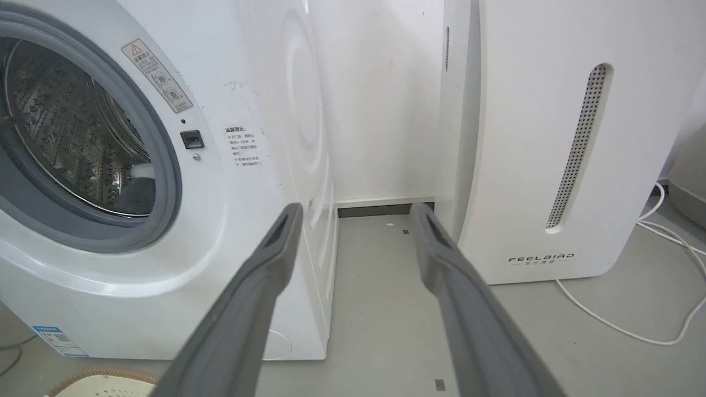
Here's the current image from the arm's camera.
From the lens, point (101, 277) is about four hundred fifty-two millimetres away.
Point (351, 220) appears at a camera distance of nine hundred ninety-eight millimetres.
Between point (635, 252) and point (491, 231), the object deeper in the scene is point (635, 252).
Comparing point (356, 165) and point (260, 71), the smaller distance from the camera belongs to point (260, 71).
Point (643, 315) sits five hundred fifty-one millimetres from the camera.
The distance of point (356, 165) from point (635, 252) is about eight hundred nine millimetres.
